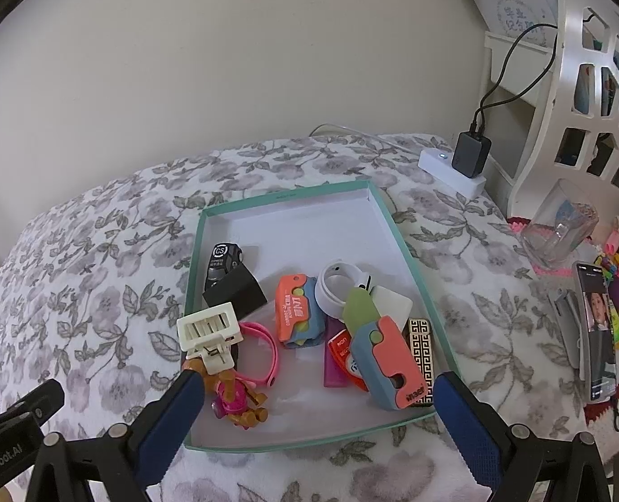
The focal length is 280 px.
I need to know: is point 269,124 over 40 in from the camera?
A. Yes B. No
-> B
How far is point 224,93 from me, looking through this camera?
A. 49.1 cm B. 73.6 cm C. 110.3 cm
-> A
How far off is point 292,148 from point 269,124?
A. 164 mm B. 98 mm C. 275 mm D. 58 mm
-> B
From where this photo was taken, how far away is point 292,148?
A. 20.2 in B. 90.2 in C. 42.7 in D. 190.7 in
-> A
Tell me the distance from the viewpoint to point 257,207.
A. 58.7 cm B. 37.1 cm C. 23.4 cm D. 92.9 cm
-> B
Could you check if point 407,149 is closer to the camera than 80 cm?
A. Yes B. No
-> A
